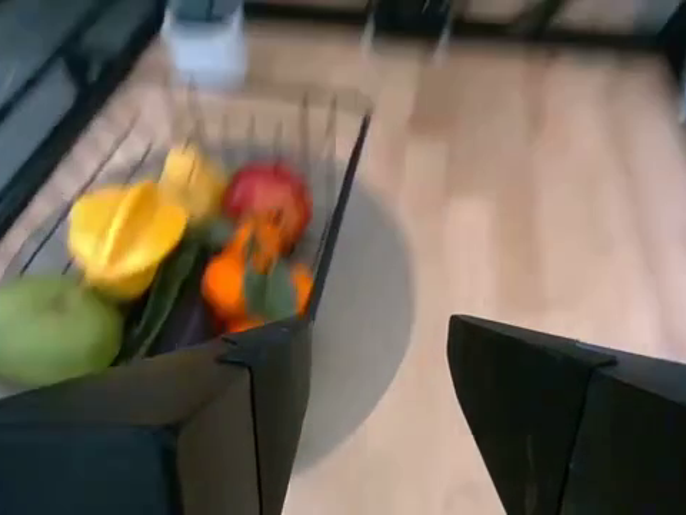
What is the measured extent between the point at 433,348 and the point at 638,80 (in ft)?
1.624

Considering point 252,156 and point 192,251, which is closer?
point 192,251

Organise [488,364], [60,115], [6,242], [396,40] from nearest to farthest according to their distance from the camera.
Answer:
1. [488,364]
2. [6,242]
3. [60,115]
4. [396,40]

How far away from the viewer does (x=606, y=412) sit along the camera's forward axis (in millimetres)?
61

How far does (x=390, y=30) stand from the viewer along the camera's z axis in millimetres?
672

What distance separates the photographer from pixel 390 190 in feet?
1.640

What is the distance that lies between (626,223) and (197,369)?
19.85 inches

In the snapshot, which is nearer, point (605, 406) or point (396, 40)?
point (605, 406)

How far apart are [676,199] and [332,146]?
37.3 centimetres

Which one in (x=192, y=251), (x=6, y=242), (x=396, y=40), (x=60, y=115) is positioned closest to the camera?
(x=192, y=251)

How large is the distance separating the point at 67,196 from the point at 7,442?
1.733ft

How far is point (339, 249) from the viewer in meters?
0.449

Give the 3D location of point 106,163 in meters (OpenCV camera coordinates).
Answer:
(-0.269, -0.106, 0.522)

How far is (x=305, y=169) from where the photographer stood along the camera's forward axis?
1.720 feet

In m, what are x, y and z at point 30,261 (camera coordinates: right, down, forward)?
(-0.287, 0.003, 0.420)

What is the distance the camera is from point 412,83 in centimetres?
61.1

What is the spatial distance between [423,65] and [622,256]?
0.366 meters

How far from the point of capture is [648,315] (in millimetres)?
402

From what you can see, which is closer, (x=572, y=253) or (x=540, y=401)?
(x=540, y=401)

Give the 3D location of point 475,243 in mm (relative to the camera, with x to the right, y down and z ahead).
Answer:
(130, -13, 456)

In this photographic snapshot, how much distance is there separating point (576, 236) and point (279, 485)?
1.477ft

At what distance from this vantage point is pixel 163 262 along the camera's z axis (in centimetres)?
34.2

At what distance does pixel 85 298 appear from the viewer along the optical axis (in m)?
0.302
